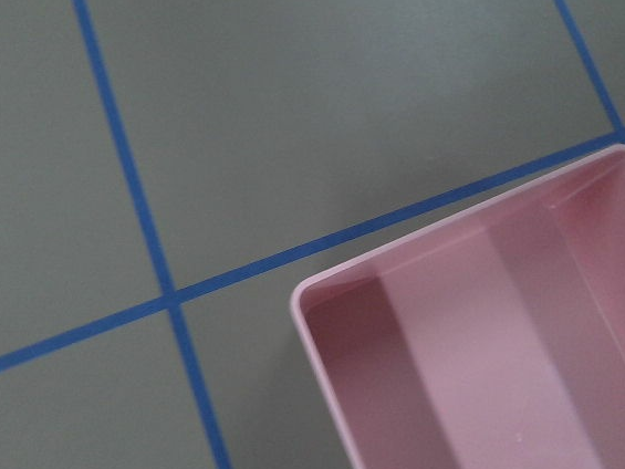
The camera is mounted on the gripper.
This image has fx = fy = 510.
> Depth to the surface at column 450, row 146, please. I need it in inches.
16.9 in.
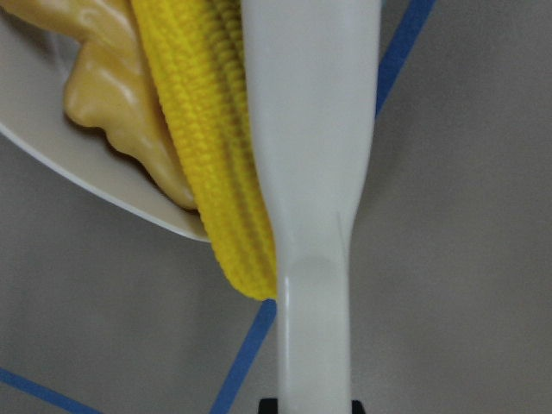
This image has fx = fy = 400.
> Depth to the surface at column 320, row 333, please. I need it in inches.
4.6 in.
